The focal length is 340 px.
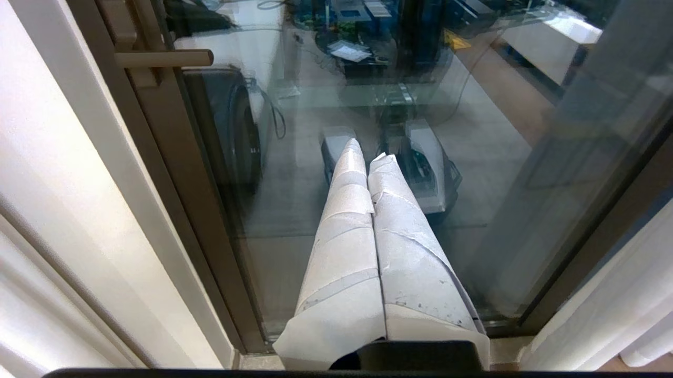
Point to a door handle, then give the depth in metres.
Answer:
(163, 58), 0.454 metres

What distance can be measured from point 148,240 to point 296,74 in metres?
0.414

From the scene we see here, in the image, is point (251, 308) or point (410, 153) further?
point (251, 308)

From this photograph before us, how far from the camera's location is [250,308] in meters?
1.037

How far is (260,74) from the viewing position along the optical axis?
0.558 m

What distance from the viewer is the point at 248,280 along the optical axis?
95.4 cm

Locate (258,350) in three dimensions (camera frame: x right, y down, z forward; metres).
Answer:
(-0.286, 0.572, 1.244)

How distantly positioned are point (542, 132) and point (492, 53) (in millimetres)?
218

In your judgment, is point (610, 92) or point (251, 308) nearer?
point (610, 92)

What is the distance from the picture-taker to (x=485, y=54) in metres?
0.549

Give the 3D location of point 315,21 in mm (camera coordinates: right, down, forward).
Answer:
(-32, -259, 509)

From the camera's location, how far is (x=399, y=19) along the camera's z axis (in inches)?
20.20

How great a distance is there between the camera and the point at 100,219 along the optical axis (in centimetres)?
52.9

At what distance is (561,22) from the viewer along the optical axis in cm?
52.7

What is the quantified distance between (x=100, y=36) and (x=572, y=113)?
31.14 inches

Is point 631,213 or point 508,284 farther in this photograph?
point 508,284

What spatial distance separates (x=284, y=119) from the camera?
619mm

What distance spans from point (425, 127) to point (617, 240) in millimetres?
592
